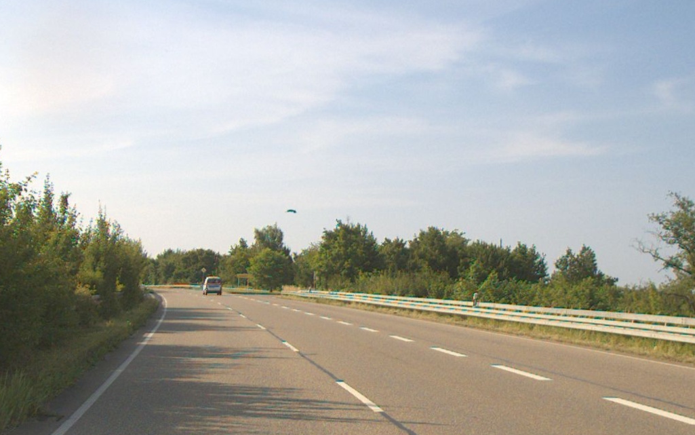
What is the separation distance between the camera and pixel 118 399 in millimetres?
14204

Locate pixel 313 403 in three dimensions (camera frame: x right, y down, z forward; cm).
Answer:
(-44, 234, 1442)

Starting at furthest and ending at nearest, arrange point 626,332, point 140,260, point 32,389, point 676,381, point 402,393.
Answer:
point 140,260
point 626,332
point 676,381
point 402,393
point 32,389

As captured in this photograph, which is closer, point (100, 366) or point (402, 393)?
point (402, 393)

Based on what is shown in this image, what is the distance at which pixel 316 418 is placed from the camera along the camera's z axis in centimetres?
1277

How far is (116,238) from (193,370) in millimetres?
18651

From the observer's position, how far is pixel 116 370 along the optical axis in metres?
19.0

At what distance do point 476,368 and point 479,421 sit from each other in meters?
8.69

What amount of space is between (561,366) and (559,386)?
491cm

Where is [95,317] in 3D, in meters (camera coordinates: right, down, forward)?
(-7.01, 2.64, 29.98)

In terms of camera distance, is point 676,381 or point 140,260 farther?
point 140,260

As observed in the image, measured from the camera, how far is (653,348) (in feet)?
88.4

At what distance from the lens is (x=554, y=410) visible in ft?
47.3

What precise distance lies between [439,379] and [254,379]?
327cm

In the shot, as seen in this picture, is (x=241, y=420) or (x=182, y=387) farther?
(x=182, y=387)

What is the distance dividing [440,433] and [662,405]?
516cm

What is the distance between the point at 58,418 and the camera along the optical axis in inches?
480

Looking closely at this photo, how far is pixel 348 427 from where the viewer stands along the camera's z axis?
1199 cm

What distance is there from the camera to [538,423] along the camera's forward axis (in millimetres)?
12799

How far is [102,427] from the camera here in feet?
37.9

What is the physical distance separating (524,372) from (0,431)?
12061mm

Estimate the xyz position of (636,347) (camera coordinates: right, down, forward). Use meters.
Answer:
(7.12, 3.10, 27.77)

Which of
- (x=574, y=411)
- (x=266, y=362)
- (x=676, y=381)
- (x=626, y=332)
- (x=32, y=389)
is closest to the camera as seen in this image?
(x=32, y=389)
